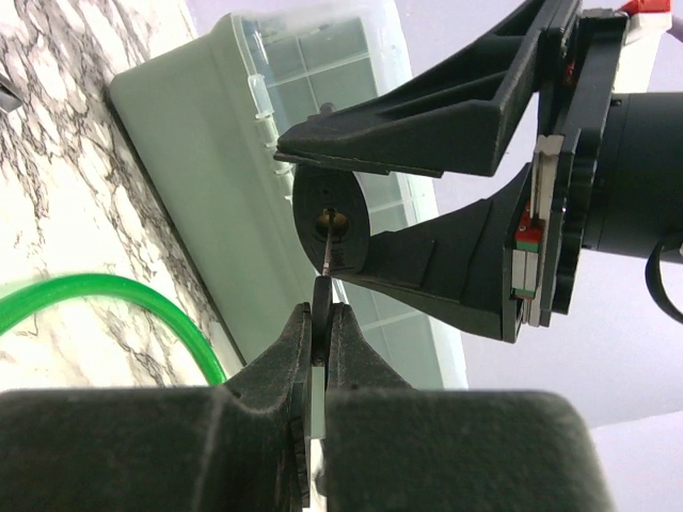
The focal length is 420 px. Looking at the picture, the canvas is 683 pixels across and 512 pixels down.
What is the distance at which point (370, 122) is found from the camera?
142 mm

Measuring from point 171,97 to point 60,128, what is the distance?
7.4cm

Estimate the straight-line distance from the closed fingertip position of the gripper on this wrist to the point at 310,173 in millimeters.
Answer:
51

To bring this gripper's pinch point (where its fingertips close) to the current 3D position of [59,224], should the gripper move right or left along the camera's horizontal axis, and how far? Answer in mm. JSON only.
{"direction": "left", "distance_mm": 149}

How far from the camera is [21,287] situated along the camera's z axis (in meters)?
0.192

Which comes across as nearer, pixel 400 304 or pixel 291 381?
pixel 291 381

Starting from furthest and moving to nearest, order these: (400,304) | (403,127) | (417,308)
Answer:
1. (400,304)
2. (417,308)
3. (403,127)

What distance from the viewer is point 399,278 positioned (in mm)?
178

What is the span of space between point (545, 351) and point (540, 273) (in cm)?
71.3

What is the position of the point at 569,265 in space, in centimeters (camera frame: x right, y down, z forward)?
(7.6, 0.2, 14.1)

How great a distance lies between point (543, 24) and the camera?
0.134 m

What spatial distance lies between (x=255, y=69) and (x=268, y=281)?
0.168 meters

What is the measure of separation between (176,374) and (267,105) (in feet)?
0.657

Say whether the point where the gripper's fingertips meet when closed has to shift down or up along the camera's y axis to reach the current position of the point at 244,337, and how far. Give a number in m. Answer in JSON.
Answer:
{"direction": "down", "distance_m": 0.055}

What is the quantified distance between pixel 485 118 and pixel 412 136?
22 mm

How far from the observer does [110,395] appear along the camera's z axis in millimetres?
34

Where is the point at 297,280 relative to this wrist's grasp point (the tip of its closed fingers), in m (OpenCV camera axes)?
(-0.034, -0.002, 0.203)

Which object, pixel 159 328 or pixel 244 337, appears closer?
pixel 159 328

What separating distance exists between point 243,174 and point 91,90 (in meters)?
0.116

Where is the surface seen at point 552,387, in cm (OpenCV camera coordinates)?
(39.8, 24.7, 79.7)

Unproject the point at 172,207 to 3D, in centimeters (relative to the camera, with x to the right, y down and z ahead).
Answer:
(-13.8, -4.1, 33.3)

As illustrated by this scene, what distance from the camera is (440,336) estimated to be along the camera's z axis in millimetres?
405

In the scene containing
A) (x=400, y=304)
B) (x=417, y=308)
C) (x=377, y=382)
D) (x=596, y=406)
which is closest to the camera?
(x=377, y=382)

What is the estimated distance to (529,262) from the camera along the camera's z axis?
13.5 centimetres

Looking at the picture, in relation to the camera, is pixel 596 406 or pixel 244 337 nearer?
pixel 244 337

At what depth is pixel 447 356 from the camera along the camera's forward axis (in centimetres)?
41.8

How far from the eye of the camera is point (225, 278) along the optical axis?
36.4 centimetres
